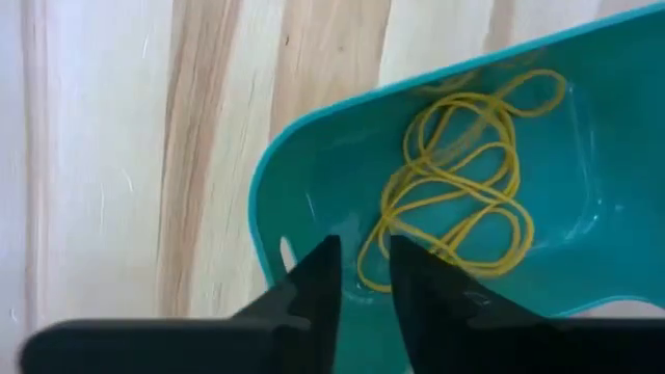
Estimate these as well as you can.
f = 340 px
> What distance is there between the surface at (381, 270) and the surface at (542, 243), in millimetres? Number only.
81
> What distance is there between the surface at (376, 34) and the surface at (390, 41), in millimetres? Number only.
6
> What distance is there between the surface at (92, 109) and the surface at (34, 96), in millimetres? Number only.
23
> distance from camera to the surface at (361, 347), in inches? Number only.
5
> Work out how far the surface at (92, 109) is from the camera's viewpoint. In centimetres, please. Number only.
14
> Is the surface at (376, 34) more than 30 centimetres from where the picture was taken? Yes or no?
No.
